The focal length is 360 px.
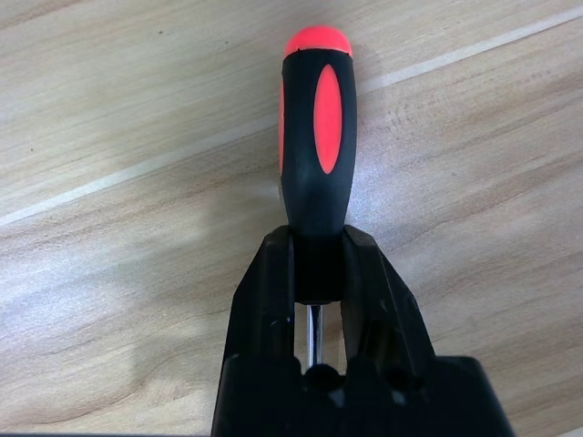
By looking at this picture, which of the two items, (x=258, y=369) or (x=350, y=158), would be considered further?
(x=350, y=158)

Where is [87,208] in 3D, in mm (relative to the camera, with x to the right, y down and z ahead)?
(-69, -3, 122)

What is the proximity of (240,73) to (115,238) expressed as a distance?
0.070 metres

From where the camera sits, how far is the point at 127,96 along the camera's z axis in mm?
123

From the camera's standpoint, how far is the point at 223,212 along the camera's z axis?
12.1 centimetres

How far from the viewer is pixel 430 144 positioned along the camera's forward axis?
0.392 ft

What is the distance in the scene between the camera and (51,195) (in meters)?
0.123

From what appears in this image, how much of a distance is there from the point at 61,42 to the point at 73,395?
0.121 meters

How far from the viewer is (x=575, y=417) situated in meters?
0.116

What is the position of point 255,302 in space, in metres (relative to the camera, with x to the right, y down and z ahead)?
(-0.008, 0.020, 0.082)

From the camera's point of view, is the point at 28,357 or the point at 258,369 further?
the point at 28,357

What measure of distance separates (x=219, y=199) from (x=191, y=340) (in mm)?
48

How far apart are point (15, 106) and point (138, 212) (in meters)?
0.057

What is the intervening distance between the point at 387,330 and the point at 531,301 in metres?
0.073

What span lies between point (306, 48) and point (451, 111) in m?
0.054

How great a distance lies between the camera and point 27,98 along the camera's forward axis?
123 millimetres

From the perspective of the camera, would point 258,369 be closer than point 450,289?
Yes

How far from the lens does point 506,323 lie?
0.117 metres

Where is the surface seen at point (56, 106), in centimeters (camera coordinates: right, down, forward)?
(-8.0, -3.8, 12.3)

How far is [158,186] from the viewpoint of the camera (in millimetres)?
122

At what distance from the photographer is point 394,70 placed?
0.120m
